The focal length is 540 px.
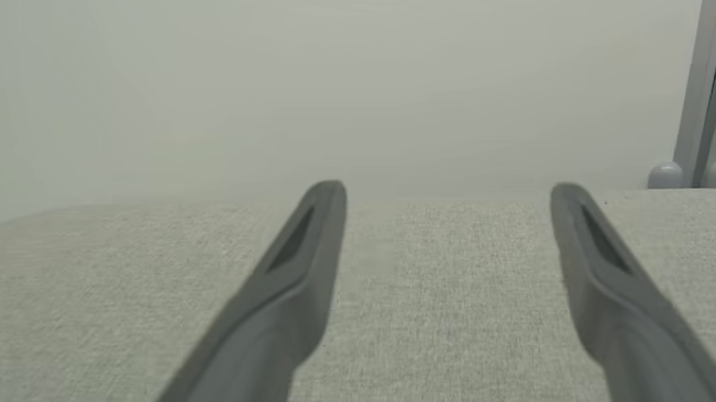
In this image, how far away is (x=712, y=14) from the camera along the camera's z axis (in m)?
0.501

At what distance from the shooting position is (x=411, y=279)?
0.271 metres

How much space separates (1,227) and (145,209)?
9.9 cm

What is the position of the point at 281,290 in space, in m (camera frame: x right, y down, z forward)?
(-0.011, 0.013, 0.082)

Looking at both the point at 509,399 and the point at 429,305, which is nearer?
the point at 509,399

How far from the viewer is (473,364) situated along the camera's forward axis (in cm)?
21.5

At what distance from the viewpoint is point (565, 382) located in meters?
0.198

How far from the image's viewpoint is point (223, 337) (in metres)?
0.077

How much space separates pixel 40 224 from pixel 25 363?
0.547 ft

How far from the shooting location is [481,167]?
650 mm

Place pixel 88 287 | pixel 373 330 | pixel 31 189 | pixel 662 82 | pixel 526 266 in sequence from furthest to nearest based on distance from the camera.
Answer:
pixel 31 189
pixel 662 82
pixel 88 287
pixel 526 266
pixel 373 330

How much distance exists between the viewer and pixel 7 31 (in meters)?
0.696

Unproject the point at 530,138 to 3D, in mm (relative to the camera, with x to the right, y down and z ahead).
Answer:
(204, -73, 617)

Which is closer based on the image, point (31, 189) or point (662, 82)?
point (662, 82)

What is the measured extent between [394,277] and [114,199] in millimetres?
619

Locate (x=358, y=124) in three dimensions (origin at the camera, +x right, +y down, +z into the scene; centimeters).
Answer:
(0.1, -9.2, 65.7)

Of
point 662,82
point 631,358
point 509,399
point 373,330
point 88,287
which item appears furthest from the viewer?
point 662,82

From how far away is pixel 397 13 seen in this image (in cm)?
57.5

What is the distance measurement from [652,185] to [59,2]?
2.377 ft

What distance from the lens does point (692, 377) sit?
60mm

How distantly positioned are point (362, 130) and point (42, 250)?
374 millimetres

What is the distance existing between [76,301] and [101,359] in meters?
0.057
